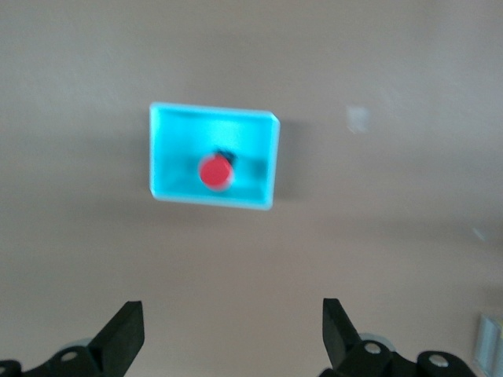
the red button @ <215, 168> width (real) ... 1.5 in
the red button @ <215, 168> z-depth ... 13.7 in
